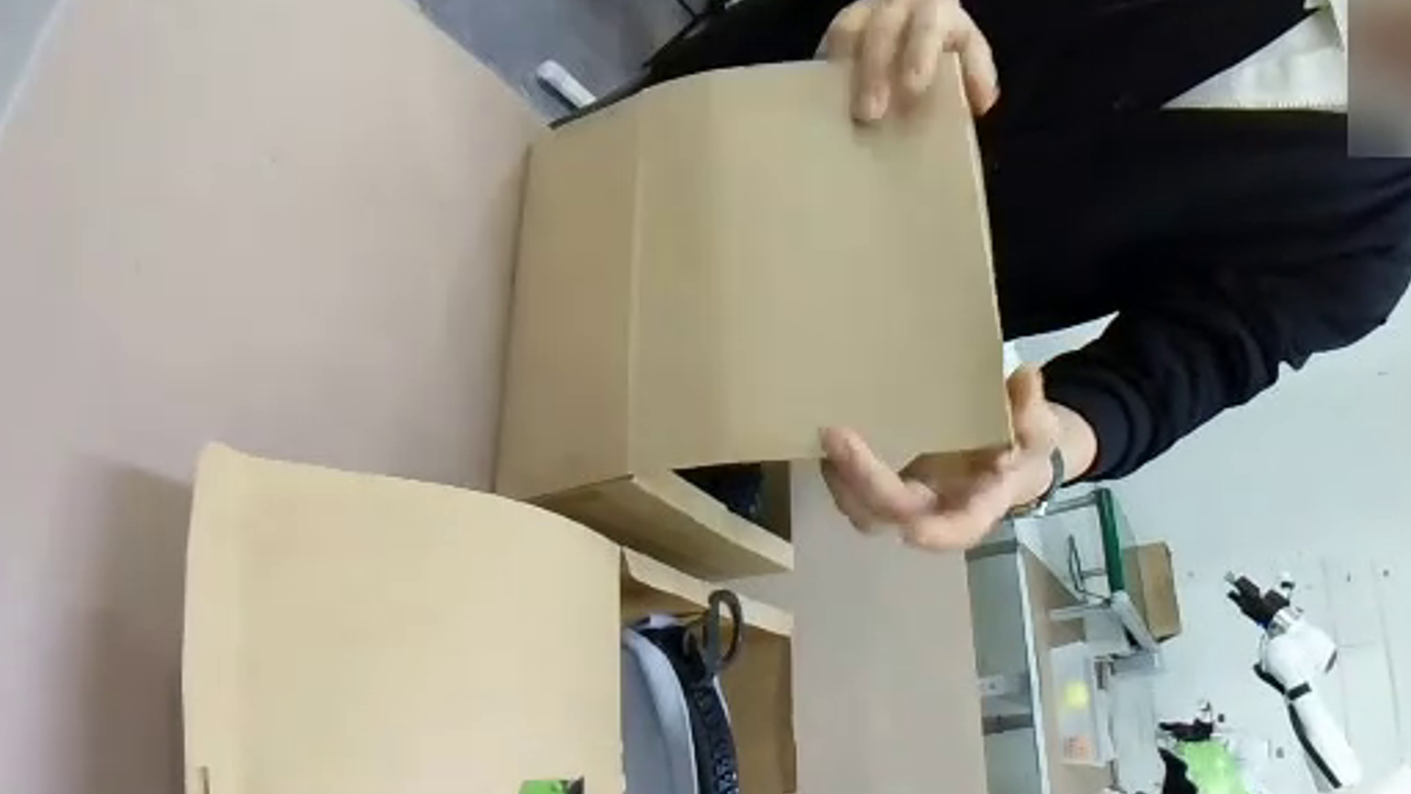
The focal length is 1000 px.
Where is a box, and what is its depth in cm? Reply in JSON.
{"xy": [756, 268], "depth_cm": 47.9}
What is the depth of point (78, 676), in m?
0.266
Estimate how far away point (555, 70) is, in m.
1.772
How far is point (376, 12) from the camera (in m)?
0.439
